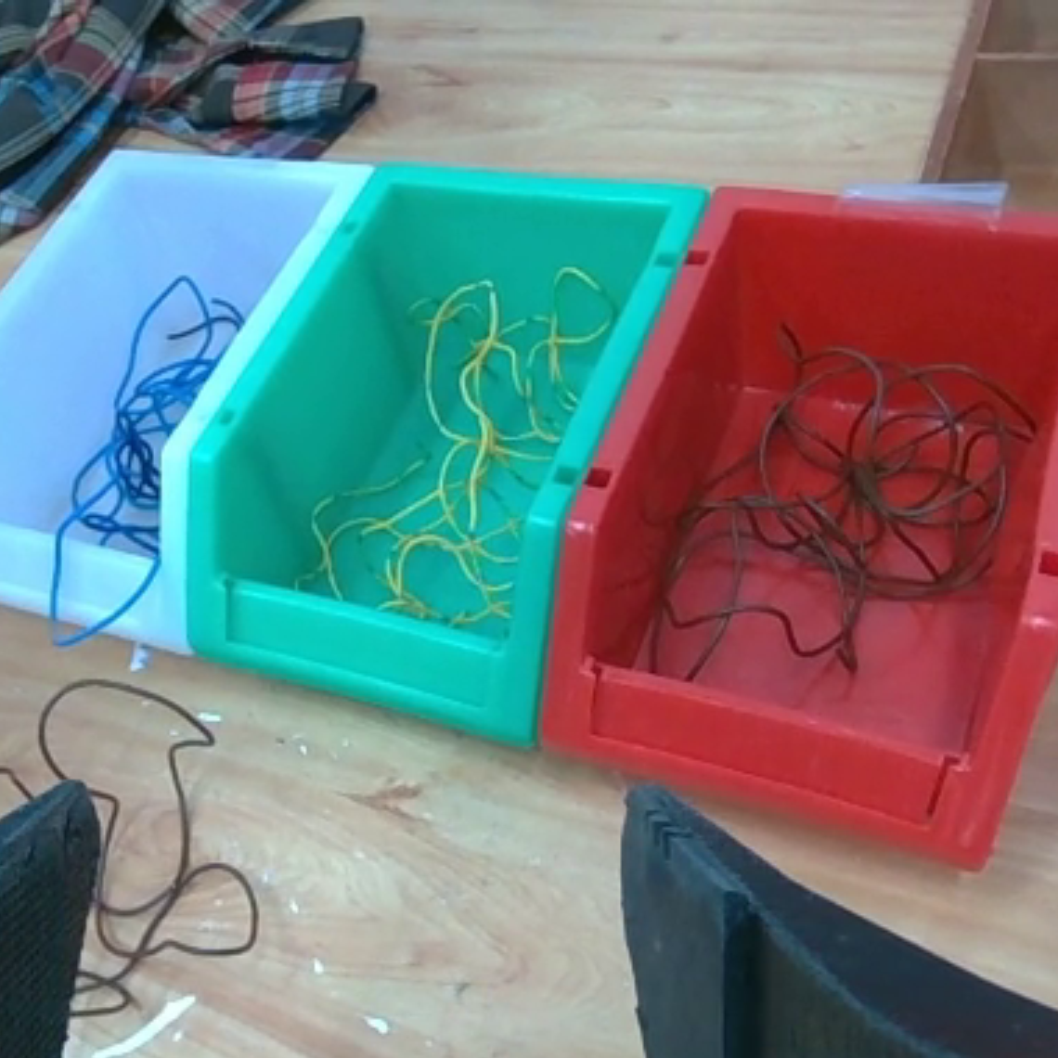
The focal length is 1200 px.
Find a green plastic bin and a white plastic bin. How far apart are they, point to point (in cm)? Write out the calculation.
Green plastic bin: at (349, 474), depth: about 43.5 cm
White plastic bin: at (201, 215), depth: about 46.6 cm
Offset across the image: about 12.2 cm
Depth offset = 46.6 - 43.5 = 3.1 cm
Distance = sqrt(offset across the image^2 + depth offset^2) = sqrt(12.2^2 + 3.1^2) = 12.6 cm
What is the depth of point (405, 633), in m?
0.352
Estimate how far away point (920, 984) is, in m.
0.086
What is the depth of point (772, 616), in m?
0.373
